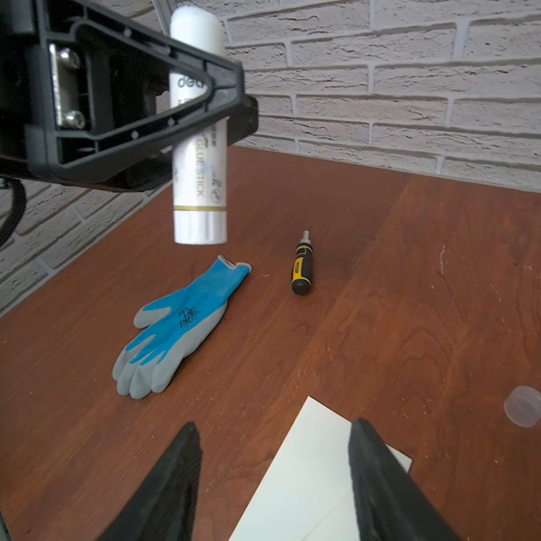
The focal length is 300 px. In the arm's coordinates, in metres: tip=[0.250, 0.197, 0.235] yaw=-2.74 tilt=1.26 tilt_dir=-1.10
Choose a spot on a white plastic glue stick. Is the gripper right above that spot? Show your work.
White plastic glue stick: at (194, 27)
Spot straight below the gripper: (332, 531)
Offset right in the image ≈ -0.014 m
Offset up in the image ≈ 0.123 m
Image right, in the arm's axes = (cos(yaw), sin(yaw)) = (cos(-2.74), sin(-2.74)) = (-0.920, -0.391)
Image up, in the arm's axes = (-sin(yaw), cos(yaw)) = (0.391, -0.920)
Move = offset right · image right + offset up · image up = -0.014 · (-0.920, -0.391) + 0.123 · (0.391, -0.920) = (0.061, -0.108) m
New position = tip + move = (0.250, 0.197) + (0.061, -0.108) = (0.311, 0.089) m
Length of the move = √(0.061² + (-0.108)²) = 0.124 m
Lined up (within 0.02 m)? 0.124 ≥ 0.02, so no
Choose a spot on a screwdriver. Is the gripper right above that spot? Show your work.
Screwdriver: at (302, 269)
Spot straight below the gripper: (332, 531)
Offset right in the image ≈ -0.003 m
Offset up in the image ≈ 0.265 m
Image right, in the arm's axes = (cos(yaw), sin(yaw)) = (cos(-2.74), sin(-2.74)) = (-0.920, -0.391)
Image up, in the arm's axes = (-sin(yaw), cos(yaw)) = (0.391, -0.920)
Move = offset right · image right + offset up · image up = -0.003 · (-0.920, -0.391) + 0.265 · (0.391, -0.920) = (0.106, -0.243) m
New position = tip + move = (0.250, 0.197) + (0.106, -0.243) = (0.356, -0.046) m
Length of the move = √(0.106² + (-0.243)²) = 0.265 m
Lined up (within 0.02 m)? 0.265 ≥ 0.02, so no
